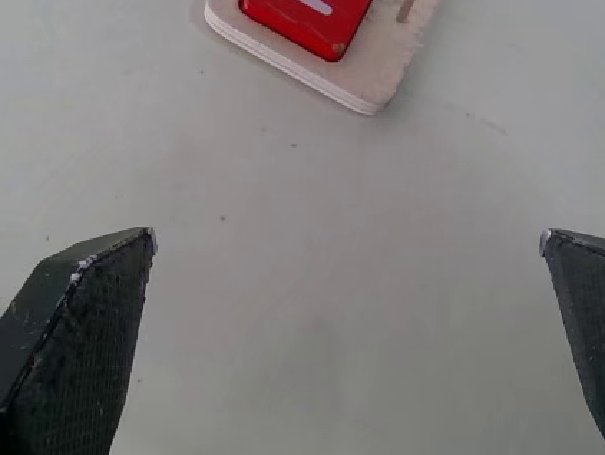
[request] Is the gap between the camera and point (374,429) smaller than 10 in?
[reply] yes
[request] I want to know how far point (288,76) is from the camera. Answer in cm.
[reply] 15.5 cm
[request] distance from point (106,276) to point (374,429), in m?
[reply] 0.083 m
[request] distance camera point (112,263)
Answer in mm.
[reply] 83 mm
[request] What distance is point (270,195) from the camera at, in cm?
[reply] 14.5 cm
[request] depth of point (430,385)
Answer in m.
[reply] 0.142 m
